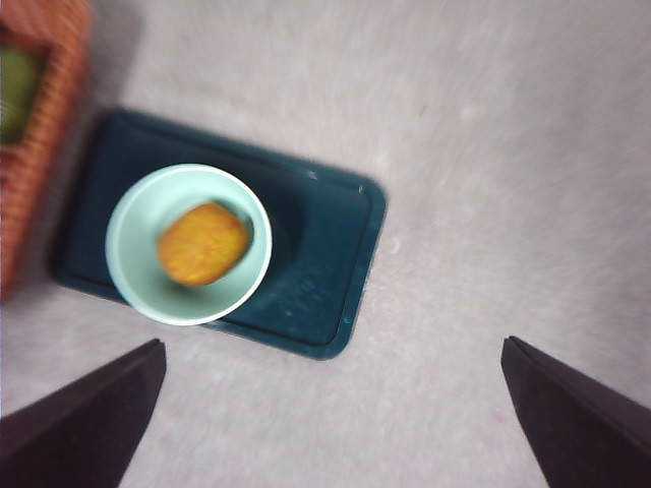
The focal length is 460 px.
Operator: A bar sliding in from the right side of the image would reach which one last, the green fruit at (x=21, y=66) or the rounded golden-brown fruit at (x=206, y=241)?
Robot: the green fruit
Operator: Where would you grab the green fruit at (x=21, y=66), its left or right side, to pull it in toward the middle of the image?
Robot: right
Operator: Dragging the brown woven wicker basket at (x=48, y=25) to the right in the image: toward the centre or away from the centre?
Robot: toward the centre
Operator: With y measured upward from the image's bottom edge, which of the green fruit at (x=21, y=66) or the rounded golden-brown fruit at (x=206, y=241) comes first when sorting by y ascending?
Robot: the rounded golden-brown fruit
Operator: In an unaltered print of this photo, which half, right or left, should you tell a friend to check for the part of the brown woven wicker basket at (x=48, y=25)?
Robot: left
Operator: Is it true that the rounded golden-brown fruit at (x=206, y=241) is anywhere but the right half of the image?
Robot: yes
